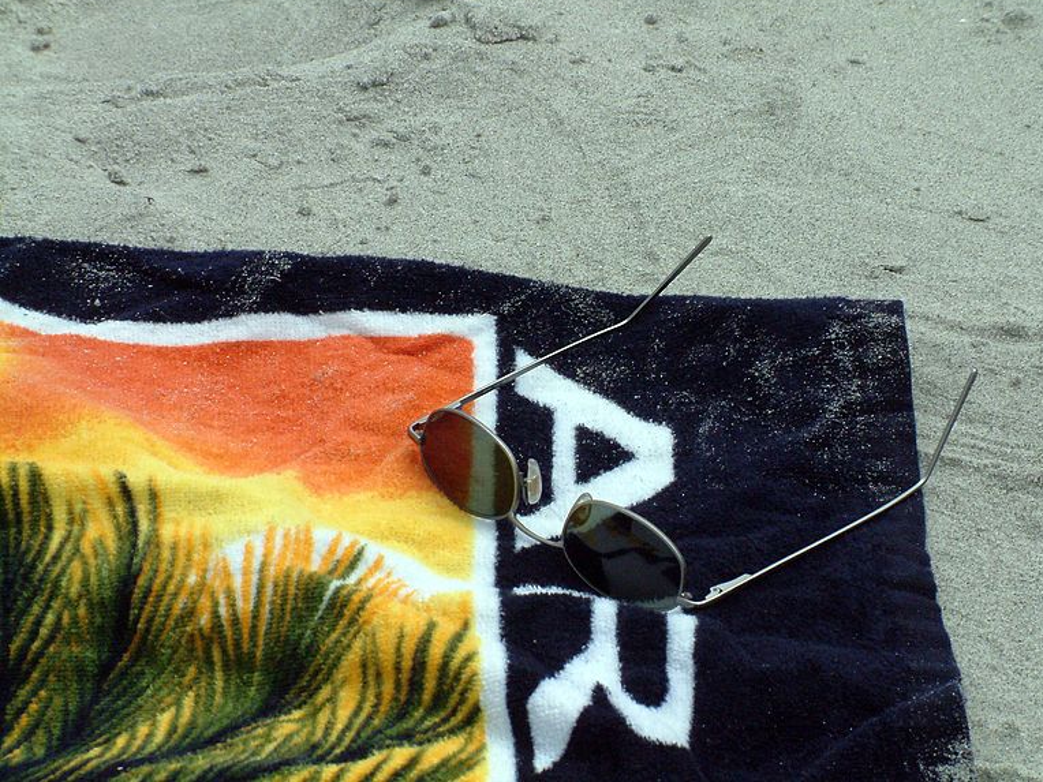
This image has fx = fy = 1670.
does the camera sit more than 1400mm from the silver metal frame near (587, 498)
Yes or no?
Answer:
No
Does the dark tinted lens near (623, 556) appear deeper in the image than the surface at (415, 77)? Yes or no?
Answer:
No
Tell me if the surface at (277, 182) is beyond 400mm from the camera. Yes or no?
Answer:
Yes
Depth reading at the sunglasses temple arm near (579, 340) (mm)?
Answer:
The camera is 663mm from the sunglasses temple arm near (579, 340).
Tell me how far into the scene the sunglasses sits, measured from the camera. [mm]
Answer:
It's 587mm away.
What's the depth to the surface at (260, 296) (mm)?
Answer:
Roughly 659mm.
